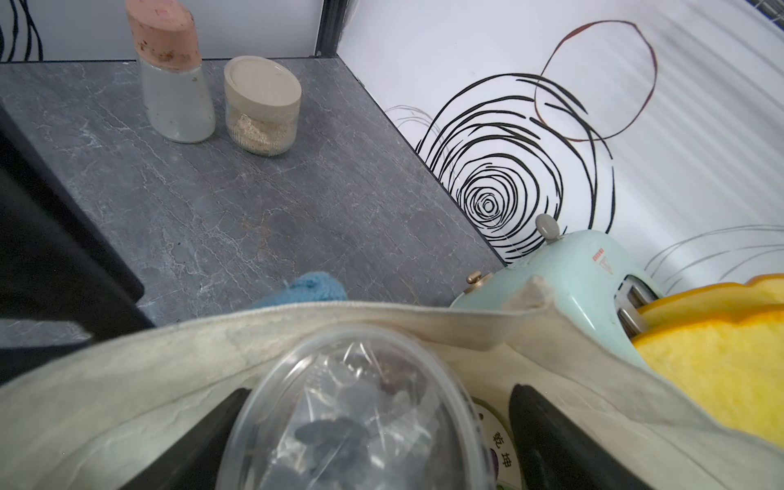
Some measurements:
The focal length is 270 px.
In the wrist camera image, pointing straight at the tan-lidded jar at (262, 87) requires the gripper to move up.
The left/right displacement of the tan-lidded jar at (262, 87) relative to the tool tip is 5.4 in left.
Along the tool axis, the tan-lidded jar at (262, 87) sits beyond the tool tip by 11.1 in.
